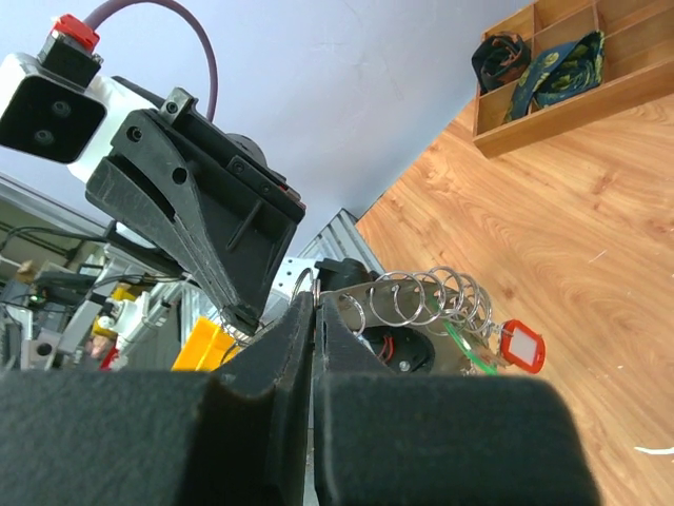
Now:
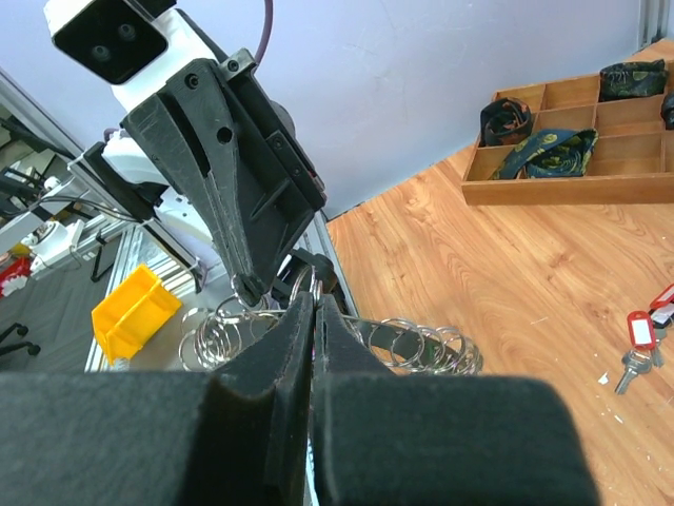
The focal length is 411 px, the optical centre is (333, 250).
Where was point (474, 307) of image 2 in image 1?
[523, 262]
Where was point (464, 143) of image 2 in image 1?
[469, 97]
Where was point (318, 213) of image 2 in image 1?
[343, 217]
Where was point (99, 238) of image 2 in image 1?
[164, 303]
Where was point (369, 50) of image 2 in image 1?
[338, 42]
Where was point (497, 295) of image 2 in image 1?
[544, 243]
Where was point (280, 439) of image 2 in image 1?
on the gripper
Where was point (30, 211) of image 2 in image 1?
[87, 299]
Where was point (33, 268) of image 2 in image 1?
[118, 346]
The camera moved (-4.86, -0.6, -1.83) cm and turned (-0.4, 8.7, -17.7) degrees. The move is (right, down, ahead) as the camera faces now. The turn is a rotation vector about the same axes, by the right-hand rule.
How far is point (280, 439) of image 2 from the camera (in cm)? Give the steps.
In image 1: it moves with the camera, so can't triangulate
Depth ≈ 5.2 cm
